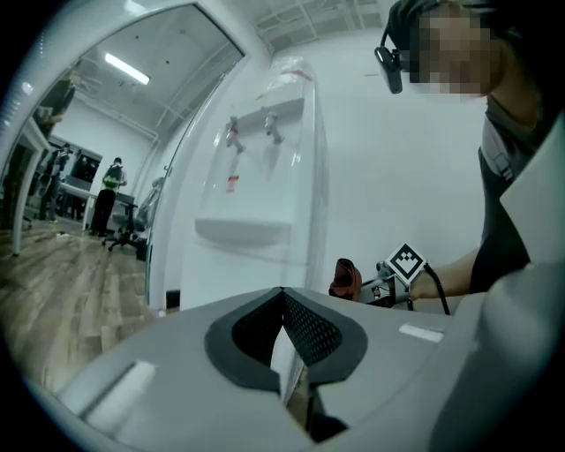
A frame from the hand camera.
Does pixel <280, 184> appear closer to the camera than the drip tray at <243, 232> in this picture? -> no
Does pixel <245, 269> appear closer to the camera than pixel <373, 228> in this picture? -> yes
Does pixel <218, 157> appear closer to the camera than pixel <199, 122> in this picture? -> yes
